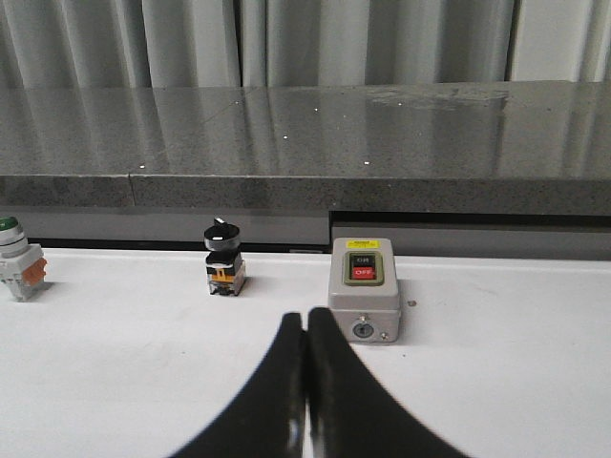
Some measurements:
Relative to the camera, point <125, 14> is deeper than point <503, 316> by 62.1 cm.
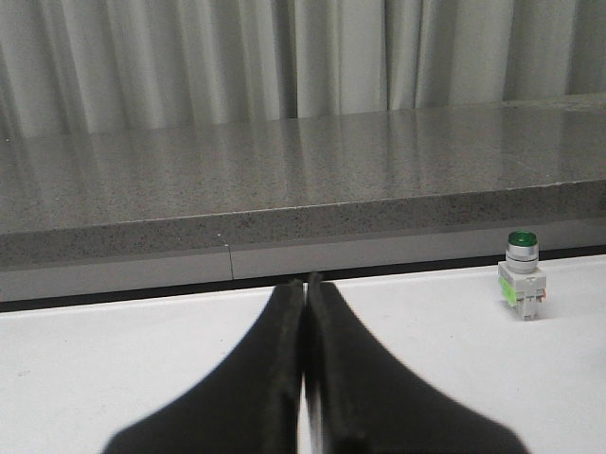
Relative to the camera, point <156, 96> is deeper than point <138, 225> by 55.0 cm.
